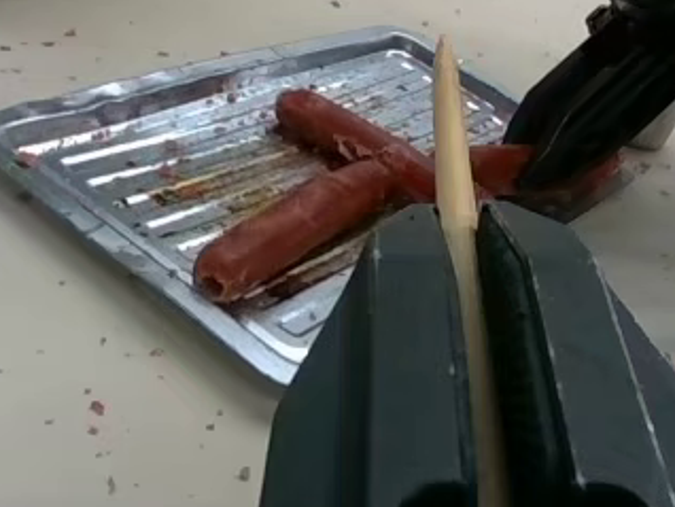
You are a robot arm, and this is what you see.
Q1. Would you say point 610,92 or point 156,228 is farther from the camera? Answer in a sentence.
A1. Point 610,92 is the more distant one.

Q2. Would you say point 567,83 or point 204,276 is farther from the camera? Answer in a sentence.
A2. Point 567,83 is the more distant one.

Q3. Would you say point 569,211 or point 79,166 is farther from the camera? Answer in a sentence.
A3. Point 569,211 is the more distant one.

